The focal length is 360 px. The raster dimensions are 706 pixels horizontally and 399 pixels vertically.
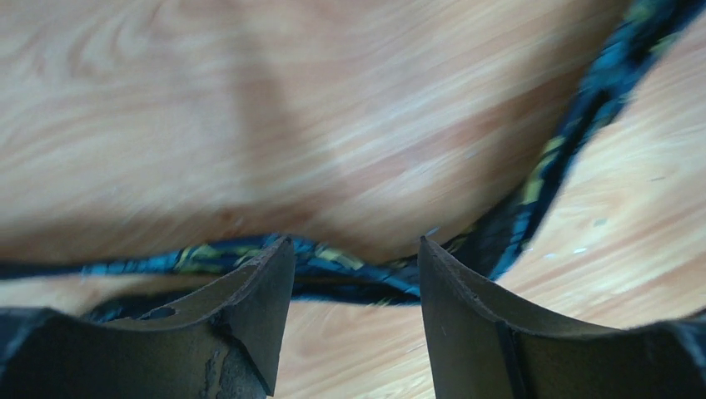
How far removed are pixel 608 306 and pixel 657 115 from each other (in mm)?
163

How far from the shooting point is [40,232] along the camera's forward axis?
18.3 centimetres

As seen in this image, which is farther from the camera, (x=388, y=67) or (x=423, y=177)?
(x=423, y=177)

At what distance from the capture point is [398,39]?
0.592ft

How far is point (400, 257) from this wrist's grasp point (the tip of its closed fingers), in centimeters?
9.4

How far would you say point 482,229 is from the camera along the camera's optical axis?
0.765ft

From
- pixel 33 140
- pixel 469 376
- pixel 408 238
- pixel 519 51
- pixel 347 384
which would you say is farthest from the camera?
pixel 347 384

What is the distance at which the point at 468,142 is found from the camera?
0.213 metres

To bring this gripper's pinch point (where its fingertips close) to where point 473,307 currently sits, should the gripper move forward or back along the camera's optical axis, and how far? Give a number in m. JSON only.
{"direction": "back", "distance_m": 0.068}

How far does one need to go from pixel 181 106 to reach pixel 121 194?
0.057 m

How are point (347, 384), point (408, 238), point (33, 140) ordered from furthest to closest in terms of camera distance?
point (347, 384), point (408, 238), point (33, 140)

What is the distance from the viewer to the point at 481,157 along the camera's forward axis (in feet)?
0.718

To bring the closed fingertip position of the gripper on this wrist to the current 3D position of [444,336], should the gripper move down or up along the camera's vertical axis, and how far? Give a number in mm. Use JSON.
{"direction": "down", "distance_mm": 21}

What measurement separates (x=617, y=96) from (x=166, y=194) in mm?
262

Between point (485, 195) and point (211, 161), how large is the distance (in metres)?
0.165

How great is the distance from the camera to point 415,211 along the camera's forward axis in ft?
0.738

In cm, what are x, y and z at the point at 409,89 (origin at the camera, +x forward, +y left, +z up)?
(19.2, -2.7, 6.1)

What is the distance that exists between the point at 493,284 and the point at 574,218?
0.199m

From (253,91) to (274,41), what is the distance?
25 mm

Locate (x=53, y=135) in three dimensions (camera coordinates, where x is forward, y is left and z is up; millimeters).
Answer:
(166, 143, 32)

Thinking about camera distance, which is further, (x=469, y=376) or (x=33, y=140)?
(x=33, y=140)

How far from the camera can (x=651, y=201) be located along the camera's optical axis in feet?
0.869

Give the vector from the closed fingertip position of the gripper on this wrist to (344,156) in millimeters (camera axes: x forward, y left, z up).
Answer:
(51, 7, 43)

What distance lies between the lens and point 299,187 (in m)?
0.202

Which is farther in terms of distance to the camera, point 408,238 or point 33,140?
point 408,238

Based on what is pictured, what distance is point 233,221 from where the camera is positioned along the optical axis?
0.202 meters

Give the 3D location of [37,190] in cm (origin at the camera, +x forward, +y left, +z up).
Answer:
(17.4, 15.8, 0.6)
